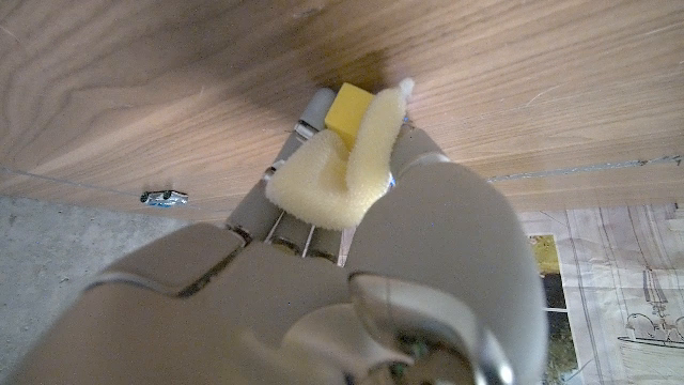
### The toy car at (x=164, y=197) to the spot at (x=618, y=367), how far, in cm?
~76.1cm

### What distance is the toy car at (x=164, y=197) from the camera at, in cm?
~35.9cm

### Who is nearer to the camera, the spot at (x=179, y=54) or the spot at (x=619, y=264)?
The spot at (x=179, y=54)

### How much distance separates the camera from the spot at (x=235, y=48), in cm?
~11.8cm

